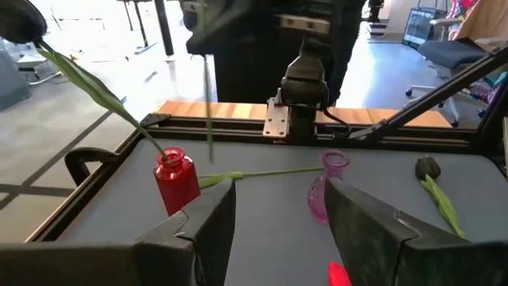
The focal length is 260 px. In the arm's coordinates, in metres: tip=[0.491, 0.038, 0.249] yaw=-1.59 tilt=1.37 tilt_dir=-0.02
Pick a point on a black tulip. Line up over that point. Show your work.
Black tulip: pixel (24, 26)
Spot straight below the gripper: below the picture
Error right in the picture ~ -0.196 m
Error up in the picture ~ 0.140 m
Picture right, in the arm's axes = (cos(yaw), sin(yaw)) = (cos(-1.59), sin(-1.59)) = (-0.019, -1.000)
Picture up, in the arm's axes = (-sin(yaw), cos(yaw)) = (1.000, -0.019)
Move = error right * picture right + error up * picture up = -0.196 * (-0.019, -1.000) + 0.140 * (1.000, -0.019) = (0.144, 0.193) m
Target = tip + move = (0.491, 0.038) + (0.144, 0.193) = (0.635, 0.231) m
Length of the move = sqrt(0.144**2 + 0.193**2) = 0.241 m
Lined up before moving (within 0.02 m)? 0.241 >= 0.02, so no
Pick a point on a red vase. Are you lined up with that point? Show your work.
Red vase: pixel (175, 170)
Spot straight below the gripper: below the picture
Error right in the picture ~ -0.113 m
Error up in the picture ~ 0.173 m
Picture right, in the arm's axes = (cos(yaw), sin(yaw)) = (cos(-1.59), sin(-1.59)) = (-0.019, -1.000)
Picture up, in the arm's axes = (-sin(yaw), cos(yaw)) = (1.000, -0.019)
Move = error right * picture right + error up * picture up = -0.113 * (-0.019, -1.000) + 0.173 * (1.000, -0.019) = (0.175, 0.110) m
Target = tip + move = (0.491, 0.038) + (0.175, 0.110) = (0.666, 0.148) m
Length of the move = sqrt(0.175**2 + 0.110**2) = 0.207 m
Lined up (within 0.02 m)? 0.207 >= 0.02, so no
